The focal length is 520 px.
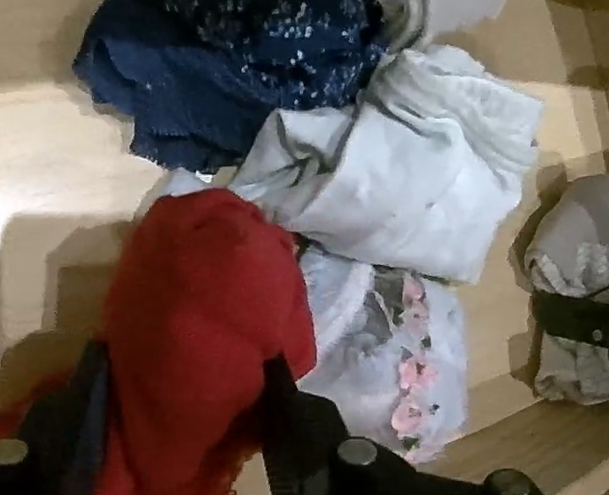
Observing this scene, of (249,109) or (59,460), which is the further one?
(249,109)

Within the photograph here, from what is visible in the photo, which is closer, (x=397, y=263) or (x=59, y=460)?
(x=59, y=460)

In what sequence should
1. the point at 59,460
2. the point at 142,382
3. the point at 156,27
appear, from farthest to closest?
the point at 156,27
the point at 142,382
the point at 59,460

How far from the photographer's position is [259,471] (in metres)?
0.183

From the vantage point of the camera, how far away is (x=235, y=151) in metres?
0.168

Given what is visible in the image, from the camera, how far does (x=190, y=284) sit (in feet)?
0.353

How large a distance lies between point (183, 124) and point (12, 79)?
6.2cm

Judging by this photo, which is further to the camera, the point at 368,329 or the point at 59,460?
the point at 368,329

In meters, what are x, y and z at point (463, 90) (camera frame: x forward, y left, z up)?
(0.157, -0.053, 0.048)

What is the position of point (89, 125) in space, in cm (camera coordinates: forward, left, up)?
(15.9, 7.1, 4.1)

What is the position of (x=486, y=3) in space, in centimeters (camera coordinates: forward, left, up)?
(19.5, -8.2, 9.8)

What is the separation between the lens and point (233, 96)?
0.155 m

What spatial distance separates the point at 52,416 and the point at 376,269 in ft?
0.381

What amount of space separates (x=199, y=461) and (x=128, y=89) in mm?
112

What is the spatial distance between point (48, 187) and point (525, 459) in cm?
20.8

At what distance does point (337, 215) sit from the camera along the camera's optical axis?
0.153 metres

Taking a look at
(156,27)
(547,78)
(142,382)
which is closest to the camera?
(142,382)

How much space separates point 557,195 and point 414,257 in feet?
0.436

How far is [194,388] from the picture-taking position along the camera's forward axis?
101 mm

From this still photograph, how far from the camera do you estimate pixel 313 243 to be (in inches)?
6.56

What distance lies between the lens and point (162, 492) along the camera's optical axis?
102 mm

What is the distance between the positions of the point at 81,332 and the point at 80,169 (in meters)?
0.054

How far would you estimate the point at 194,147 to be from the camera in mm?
167
